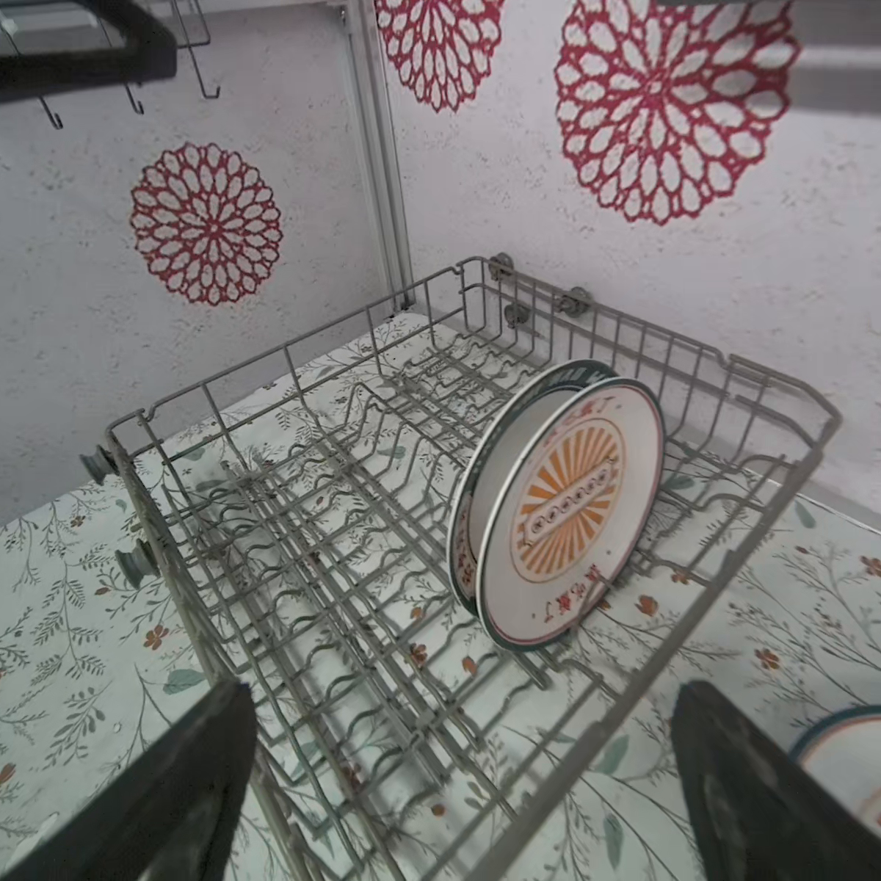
Where should a robot be, left or right of the dish rack at (292, 548), to push it away from the side edge of the picture it's nearest? Left.
Suppose the image is mirrored across its horizontal midline. Is the dish rack at (292, 548) then right or left of centre? Left.
